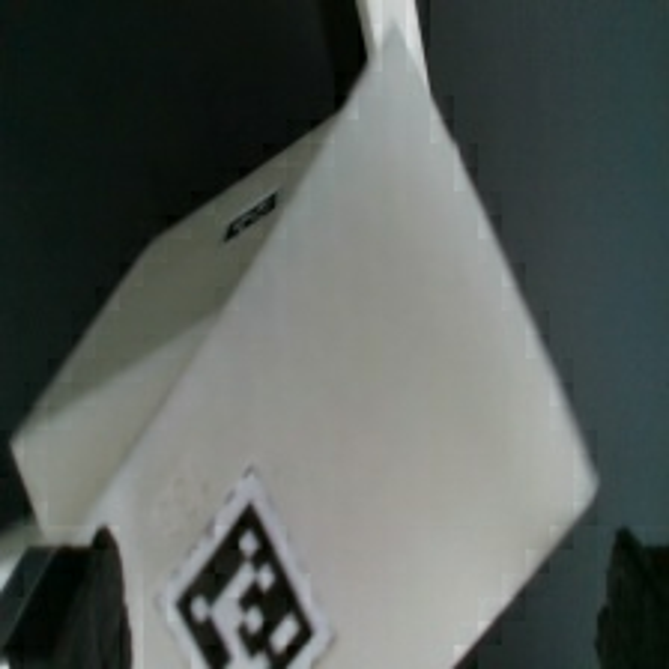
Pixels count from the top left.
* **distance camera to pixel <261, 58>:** 24 centimetres
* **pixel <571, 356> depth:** 28 centimetres
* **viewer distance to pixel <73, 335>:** 25 centimetres
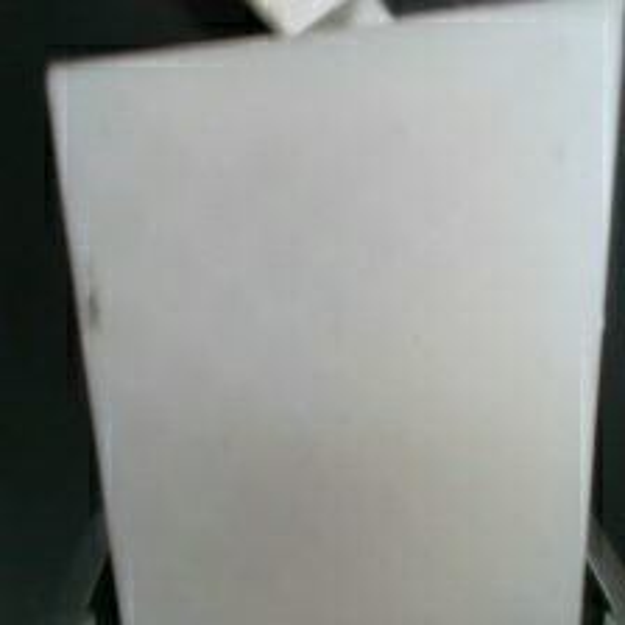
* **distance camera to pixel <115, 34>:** 20 centimetres
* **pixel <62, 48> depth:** 20 centimetres
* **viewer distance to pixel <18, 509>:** 22 centimetres
